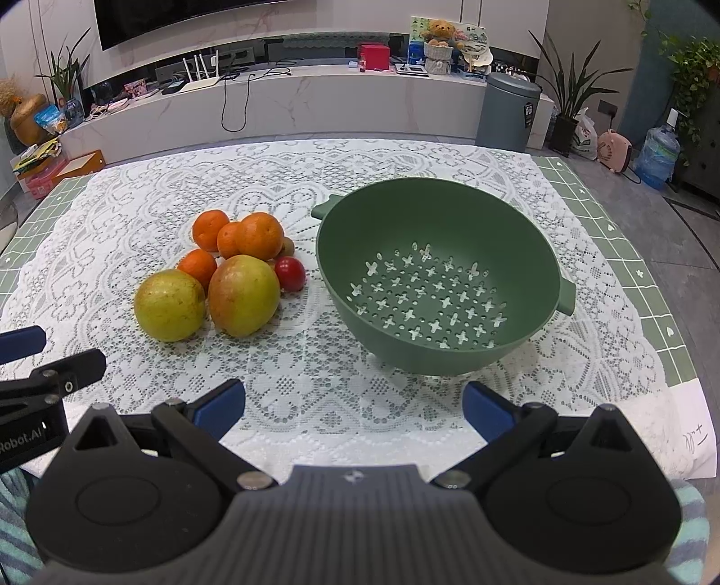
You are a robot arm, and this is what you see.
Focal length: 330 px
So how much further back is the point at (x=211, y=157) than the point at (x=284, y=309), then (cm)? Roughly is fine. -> Roughly 21 cm.
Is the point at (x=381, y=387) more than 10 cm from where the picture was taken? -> Yes.
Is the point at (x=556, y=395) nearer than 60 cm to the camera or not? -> Yes.
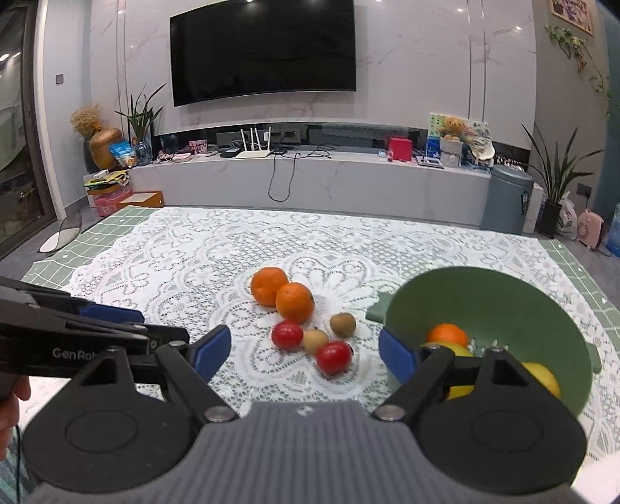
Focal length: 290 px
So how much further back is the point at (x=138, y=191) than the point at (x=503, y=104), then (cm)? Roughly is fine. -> Roughly 58 cm.
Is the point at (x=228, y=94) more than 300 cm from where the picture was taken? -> No.
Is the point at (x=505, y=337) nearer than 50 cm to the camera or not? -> Yes.
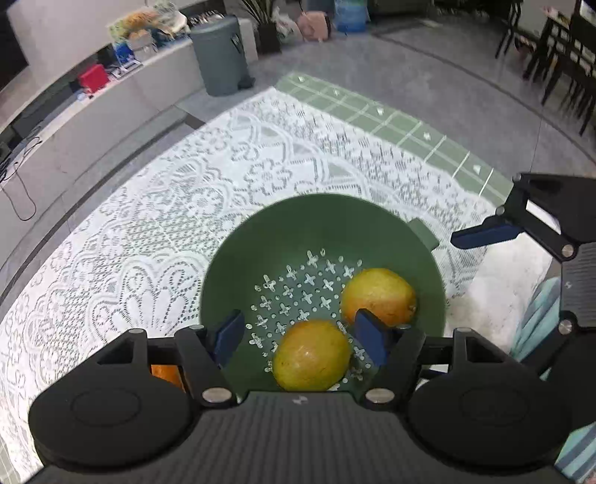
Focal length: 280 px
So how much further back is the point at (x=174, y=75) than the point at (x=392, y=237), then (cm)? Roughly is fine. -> Roughly 90 cm.
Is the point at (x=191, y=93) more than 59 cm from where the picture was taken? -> Yes.
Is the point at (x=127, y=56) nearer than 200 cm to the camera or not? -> Yes.
